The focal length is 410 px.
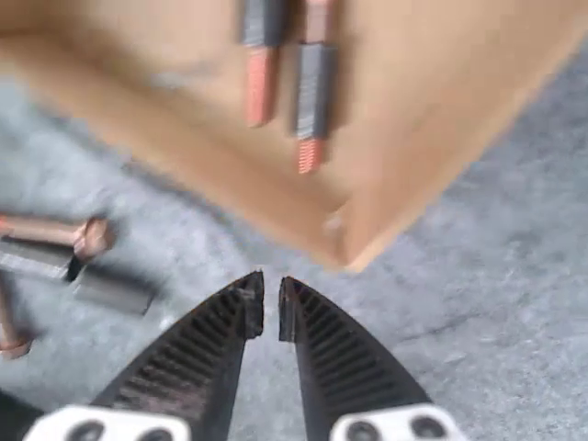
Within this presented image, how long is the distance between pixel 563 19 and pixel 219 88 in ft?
0.40

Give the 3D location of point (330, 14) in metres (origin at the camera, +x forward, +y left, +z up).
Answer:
(0.155, -0.010, 0.077)

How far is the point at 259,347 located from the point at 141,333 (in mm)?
65

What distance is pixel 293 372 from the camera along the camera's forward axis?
9.20 inches

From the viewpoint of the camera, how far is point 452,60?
16.0 centimetres

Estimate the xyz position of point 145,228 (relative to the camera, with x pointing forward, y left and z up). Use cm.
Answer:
(19.8, 7.5, -0.3)

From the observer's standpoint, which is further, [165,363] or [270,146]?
[270,146]

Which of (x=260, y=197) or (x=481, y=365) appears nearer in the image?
(x=260, y=197)

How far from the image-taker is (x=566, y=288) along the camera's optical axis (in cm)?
20.0

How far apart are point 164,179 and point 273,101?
61 mm

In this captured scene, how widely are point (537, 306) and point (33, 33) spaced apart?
252 millimetres

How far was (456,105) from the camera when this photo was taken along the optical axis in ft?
0.52

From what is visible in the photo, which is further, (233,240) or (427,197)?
(233,240)

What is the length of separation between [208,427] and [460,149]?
0.379 ft

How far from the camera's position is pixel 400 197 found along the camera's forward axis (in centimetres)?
15.9

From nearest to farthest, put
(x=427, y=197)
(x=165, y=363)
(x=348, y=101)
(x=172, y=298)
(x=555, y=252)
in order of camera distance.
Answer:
1. (x=165, y=363)
2. (x=427, y=197)
3. (x=348, y=101)
4. (x=555, y=252)
5. (x=172, y=298)

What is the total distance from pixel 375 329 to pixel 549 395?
0.11 meters

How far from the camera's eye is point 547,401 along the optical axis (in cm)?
23.2

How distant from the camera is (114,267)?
0.21 metres

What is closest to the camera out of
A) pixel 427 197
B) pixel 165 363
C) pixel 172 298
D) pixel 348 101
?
pixel 165 363

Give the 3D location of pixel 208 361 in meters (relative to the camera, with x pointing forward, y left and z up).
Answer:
(0.092, 0.021, -0.031)

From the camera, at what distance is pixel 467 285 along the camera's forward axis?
0.666ft

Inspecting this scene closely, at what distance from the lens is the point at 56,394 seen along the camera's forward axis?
0.25 metres
